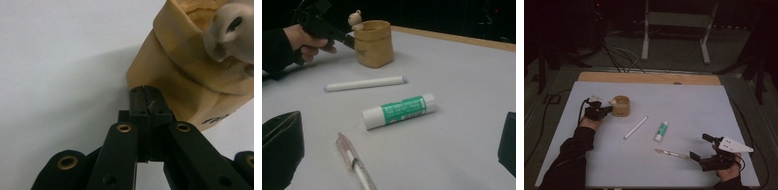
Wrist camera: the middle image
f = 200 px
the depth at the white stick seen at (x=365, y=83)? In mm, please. 346 millimeters
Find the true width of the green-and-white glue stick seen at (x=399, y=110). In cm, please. 2 centimeters
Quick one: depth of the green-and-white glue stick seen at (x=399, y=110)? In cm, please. 25 centimeters
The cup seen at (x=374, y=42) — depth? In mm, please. 384 millimeters
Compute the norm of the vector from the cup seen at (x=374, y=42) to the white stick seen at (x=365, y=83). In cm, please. 9 centimeters
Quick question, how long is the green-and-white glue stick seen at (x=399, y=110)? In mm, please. 95 millimeters
